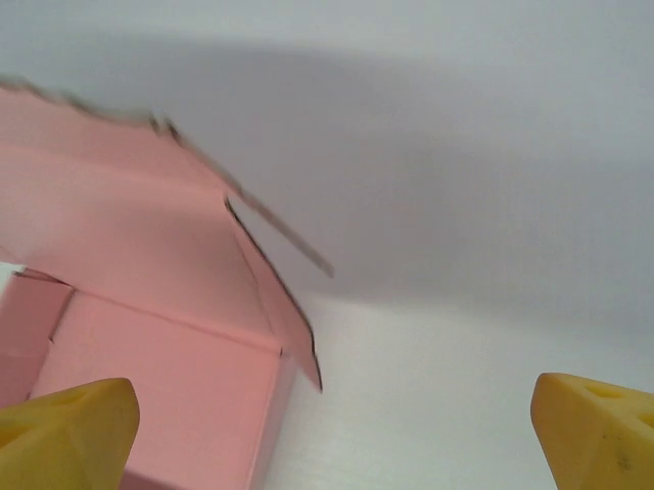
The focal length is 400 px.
[request] which is nearer, the box at column 165, row 399 or the spot at column 92, row 69
[A] the box at column 165, row 399
[B] the spot at column 92, row 69
[reply] [A]
[request] which is nearer, the spot at column 318, row 304 or the spot at column 328, row 54
[A] the spot at column 318, row 304
[B] the spot at column 328, row 54
[reply] [A]
[request] How far away does the spot at column 313, row 264 sit from the point where this was shot?
[A] 10.3 cm
[B] 22.6 cm
[reply] [B]
[request] What's the range from the camera to the spot at column 360, row 399?
[A] 10.0 cm
[B] 4.9 cm
[C] 41.8 cm
[D] 20.4 cm
[reply] [D]
[request] Tell me how far into the scene the spot at column 507, row 214 sits, measured from the camera.
[A] 14.6 cm
[B] 9.6 cm
[C] 33.7 cm
[D] 22.2 cm
[reply] [D]
[request] Tell me the distance from the camera to the spot at column 107, row 341.
[A] 42.5 cm
[B] 79.7 cm
[C] 22.6 cm
[reply] [C]
[request] What's the length of the vector from the box at column 165, row 399 to the spot at column 328, row 54?
[A] 23.3 cm
[B] 10.9 cm
[reply] [A]
